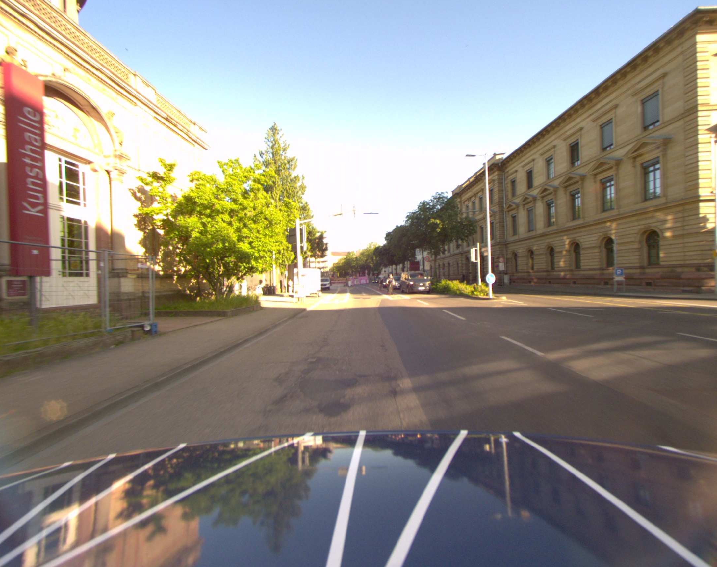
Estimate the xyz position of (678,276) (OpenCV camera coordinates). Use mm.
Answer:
(20243, -434, 18637)

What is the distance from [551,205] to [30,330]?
38.2 metres

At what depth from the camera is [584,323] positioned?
9.15 m

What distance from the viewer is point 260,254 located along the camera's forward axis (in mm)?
13923

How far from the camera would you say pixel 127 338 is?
742 centimetres

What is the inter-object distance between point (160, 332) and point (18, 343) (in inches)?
145

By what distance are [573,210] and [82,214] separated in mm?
35078

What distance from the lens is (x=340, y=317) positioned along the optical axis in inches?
519

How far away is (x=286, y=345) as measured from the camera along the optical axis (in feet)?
26.8

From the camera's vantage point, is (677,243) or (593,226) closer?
(677,243)

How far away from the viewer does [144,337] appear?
26.3 ft

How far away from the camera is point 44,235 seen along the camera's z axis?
6522 mm

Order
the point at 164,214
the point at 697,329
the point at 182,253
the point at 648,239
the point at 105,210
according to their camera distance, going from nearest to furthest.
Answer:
the point at 697,329 → the point at 105,210 → the point at 164,214 → the point at 182,253 → the point at 648,239

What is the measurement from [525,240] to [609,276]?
1214 cm

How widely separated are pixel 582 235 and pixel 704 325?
854 inches

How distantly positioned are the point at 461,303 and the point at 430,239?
704 inches

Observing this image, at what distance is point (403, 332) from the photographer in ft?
29.7

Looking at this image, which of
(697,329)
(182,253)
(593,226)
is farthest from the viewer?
(593,226)

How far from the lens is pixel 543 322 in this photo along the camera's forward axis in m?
9.59

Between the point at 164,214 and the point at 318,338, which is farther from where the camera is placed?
the point at 164,214

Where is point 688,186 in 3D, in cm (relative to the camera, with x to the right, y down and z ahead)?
(2042, -598, 1814)

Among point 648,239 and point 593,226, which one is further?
point 593,226

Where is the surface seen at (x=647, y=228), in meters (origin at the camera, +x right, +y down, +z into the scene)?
(20.12, -3.84, 20.48)
